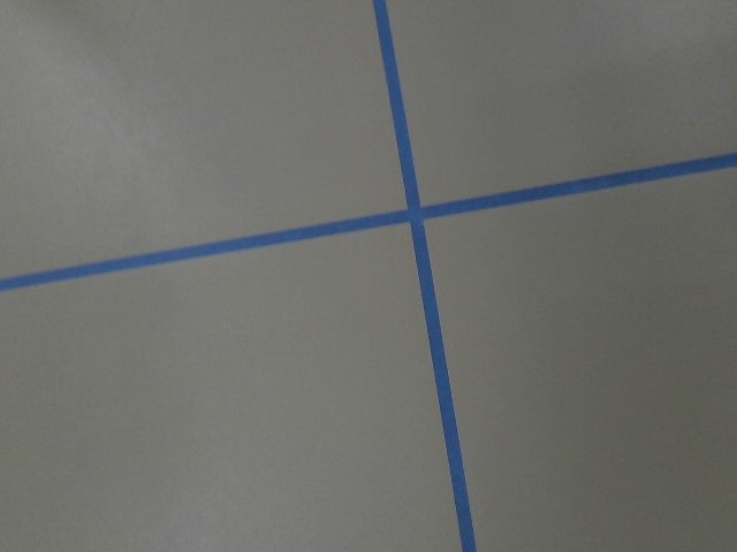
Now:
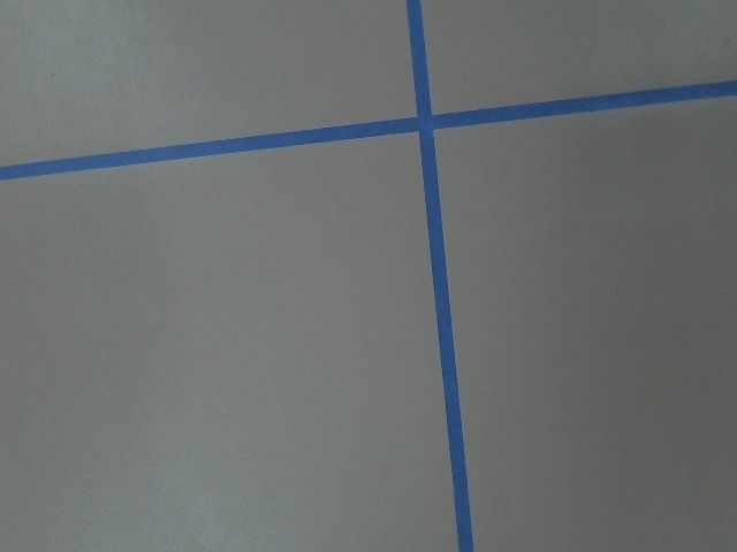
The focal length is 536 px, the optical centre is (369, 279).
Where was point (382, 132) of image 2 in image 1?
[377, 224]
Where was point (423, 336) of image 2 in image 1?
[426, 413]
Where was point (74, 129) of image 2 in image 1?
[97, 237]
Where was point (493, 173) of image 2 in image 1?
[482, 256]
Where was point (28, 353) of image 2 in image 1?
[59, 446]
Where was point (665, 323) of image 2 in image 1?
[657, 390]
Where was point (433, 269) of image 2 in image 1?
[432, 349]
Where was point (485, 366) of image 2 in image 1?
[488, 440]
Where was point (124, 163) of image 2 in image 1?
[143, 265]
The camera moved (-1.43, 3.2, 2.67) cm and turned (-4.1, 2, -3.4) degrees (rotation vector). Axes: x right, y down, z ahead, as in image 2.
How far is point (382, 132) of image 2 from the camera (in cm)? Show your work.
Same point in image 1: (377, 224)
Lens distortion: small
With the camera's turn undone = (377, 224) rotated by (4.1, -2, 3.4) degrees = (363, 185)
Shift in y = 185 - 132 = 53 px
Pixels from centre = 185 - 279 = -94 px
Depth = (focal length * move down - pixels from centre * move ahead) / shift = (536 * 3.2 - (-94) * 2.67) / 53 = (1715.2 - (-250.98)) / 53 = 1966.18 / 53 = 37.1 cm
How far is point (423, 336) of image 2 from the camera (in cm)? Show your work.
Same point in image 1: (426, 413)
Lens distortion: small
With the camera's turn undone = (426, 413) rotated by (4.1, -2, 3.4) degrees = (400, 375)
Shift in y = 375 - 336 = 39 px
Pixels from centre = 375 - 279 = 96 px
Depth = (focal length * move down - pixels from centre * move ahead) / shift = (536 * 3.2 - 96 * 2.67) / 39 = (1715.2 - 256.32) / 39 = 1458.88 / 39 = 37.4 cm
